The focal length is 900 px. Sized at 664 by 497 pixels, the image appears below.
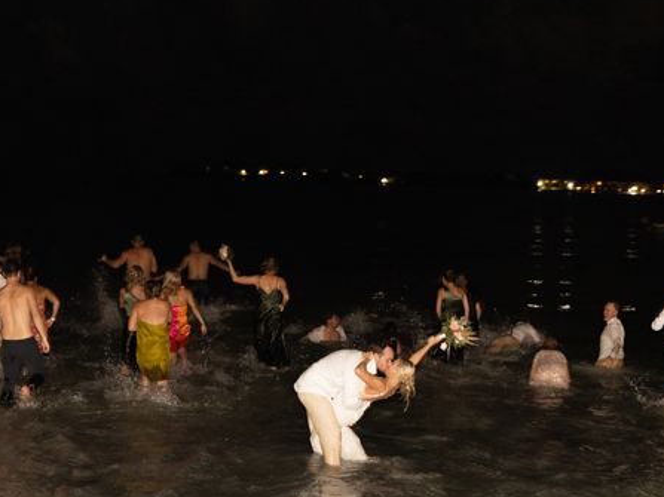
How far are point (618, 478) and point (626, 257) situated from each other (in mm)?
39824

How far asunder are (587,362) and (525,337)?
1420 millimetres

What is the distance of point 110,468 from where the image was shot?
31.6 ft

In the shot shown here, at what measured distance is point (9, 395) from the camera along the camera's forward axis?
11604 mm

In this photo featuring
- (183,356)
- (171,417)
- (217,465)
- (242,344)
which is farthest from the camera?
(242,344)

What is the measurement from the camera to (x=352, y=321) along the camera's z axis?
71.3 feet

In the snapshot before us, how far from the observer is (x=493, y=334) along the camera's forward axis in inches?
778

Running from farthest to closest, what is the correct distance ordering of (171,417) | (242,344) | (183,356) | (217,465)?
(242,344) > (183,356) > (171,417) > (217,465)

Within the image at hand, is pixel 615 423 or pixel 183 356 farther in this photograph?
pixel 183 356

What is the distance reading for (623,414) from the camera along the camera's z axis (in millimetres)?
12644

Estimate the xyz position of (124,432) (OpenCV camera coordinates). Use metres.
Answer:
(-2.56, 2.27, 10.99)

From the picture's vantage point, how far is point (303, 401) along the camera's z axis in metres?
9.02

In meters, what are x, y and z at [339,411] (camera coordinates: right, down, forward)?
(0.07, 1.65, 9.07)

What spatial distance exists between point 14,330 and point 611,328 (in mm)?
9753

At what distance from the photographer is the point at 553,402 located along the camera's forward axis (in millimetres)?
13214

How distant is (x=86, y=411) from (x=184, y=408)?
130cm

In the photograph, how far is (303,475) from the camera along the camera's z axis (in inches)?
376

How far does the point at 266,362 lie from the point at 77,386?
3.19m

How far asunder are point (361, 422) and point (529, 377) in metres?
3.77

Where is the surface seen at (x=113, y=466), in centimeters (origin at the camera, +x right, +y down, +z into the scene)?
(-237, 237, 969)

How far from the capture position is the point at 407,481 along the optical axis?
9.55 metres

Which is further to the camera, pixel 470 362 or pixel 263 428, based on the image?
pixel 470 362

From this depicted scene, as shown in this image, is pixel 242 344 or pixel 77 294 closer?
pixel 242 344
